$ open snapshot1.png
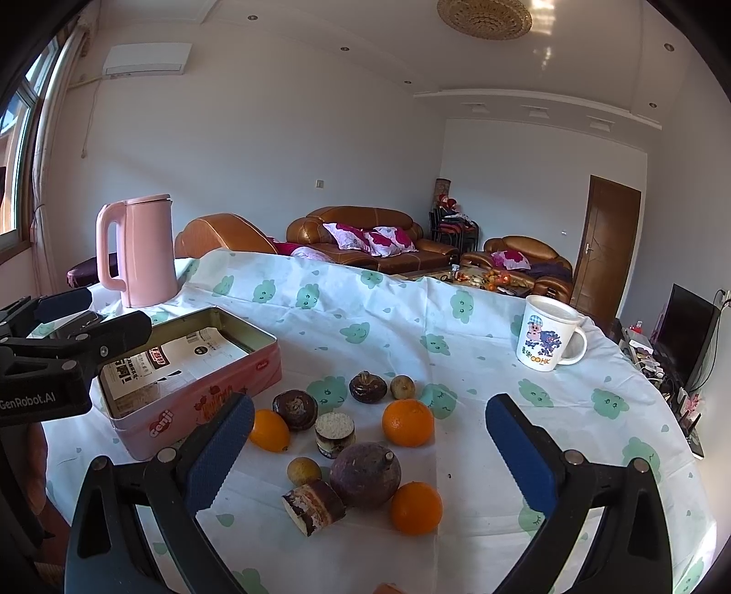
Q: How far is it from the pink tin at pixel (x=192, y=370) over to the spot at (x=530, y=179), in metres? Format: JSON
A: {"answer_m": 4.70}
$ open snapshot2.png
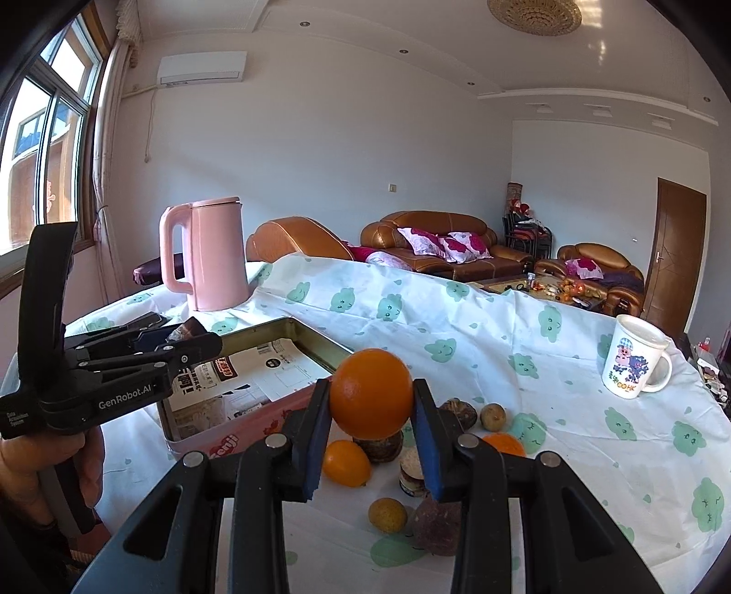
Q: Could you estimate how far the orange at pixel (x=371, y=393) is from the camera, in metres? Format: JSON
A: {"answer_m": 0.10}
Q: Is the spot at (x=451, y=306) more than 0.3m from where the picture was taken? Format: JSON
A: {"answer": true}
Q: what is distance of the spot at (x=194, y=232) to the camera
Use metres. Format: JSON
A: {"answer_m": 0.43}
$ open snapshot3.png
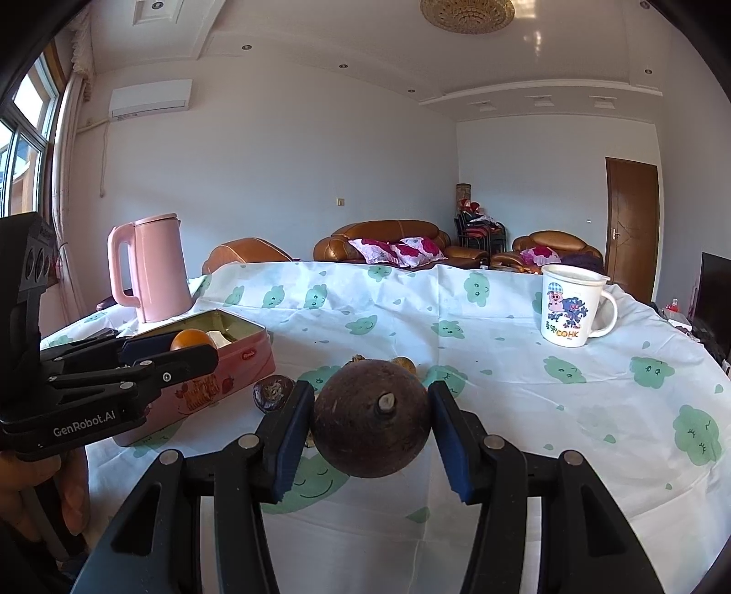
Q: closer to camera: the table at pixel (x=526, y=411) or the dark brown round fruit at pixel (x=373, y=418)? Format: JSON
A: {"answer": "dark brown round fruit"}
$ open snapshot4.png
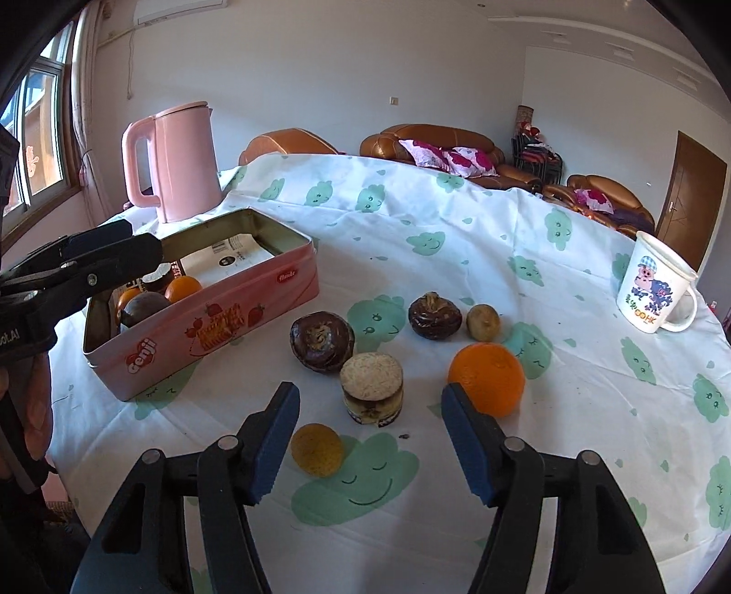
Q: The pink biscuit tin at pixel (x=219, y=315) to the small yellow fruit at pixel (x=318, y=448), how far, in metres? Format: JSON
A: {"answer_m": 0.12}
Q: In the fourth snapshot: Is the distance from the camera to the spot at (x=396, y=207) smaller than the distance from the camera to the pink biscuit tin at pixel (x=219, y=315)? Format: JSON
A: {"answer": false}
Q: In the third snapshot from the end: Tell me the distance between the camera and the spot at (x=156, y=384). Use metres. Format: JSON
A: {"answer_m": 0.11}
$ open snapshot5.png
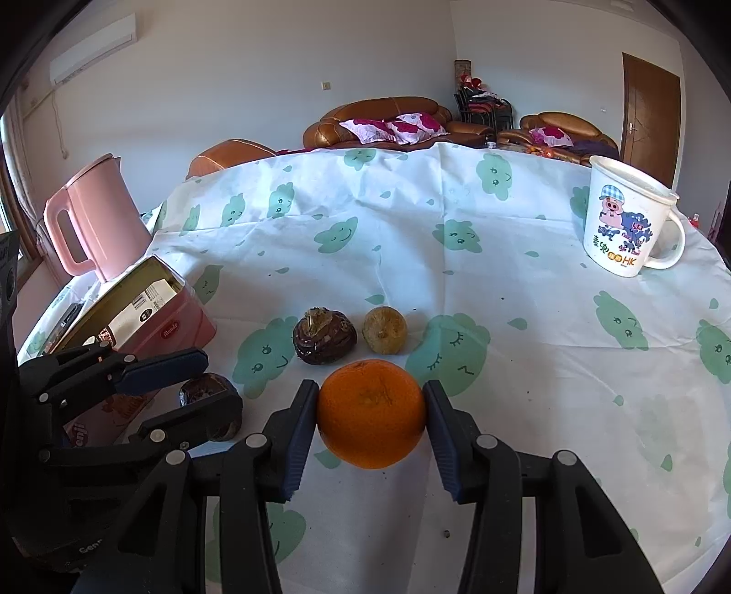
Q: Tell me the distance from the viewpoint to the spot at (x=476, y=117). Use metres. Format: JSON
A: {"answer_m": 2.98}
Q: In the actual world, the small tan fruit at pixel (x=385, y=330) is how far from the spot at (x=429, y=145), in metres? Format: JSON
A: {"answer_m": 2.64}
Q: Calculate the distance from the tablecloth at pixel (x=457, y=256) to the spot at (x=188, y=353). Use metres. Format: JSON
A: {"answer_m": 0.21}
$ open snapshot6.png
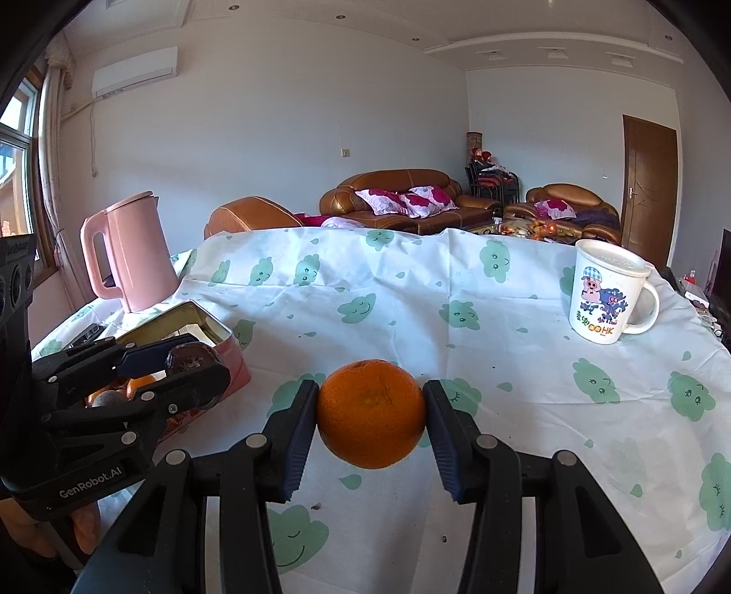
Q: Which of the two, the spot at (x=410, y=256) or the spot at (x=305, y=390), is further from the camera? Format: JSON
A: {"answer": "spot at (x=410, y=256)"}
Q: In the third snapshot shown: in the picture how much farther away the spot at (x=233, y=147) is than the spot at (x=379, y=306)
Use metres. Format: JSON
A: {"answer_m": 1.62}
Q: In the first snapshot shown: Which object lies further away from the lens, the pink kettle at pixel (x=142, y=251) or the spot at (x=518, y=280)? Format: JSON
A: {"answer": "spot at (x=518, y=280)"}
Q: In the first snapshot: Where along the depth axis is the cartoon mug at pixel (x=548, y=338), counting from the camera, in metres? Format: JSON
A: {"answer_m": 0.35}
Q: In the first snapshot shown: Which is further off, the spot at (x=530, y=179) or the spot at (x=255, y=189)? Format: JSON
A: {"answer": "spot at (x=530, y=179)"}
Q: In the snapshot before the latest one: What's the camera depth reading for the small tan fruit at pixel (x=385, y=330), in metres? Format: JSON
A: {"answer_m": 0.16}
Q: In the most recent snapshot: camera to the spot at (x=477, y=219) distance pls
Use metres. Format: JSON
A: {"answer_m": 2.89}
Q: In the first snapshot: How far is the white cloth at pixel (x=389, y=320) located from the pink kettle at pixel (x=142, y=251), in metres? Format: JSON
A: {"answer_m": 0.49}
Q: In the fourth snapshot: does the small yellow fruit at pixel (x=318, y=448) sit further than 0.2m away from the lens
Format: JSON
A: {"answer": false}
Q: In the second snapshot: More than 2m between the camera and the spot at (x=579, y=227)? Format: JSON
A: {"answer": true}
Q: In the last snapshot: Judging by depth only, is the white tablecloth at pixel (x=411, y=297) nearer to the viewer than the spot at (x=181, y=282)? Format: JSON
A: {"answer": true}
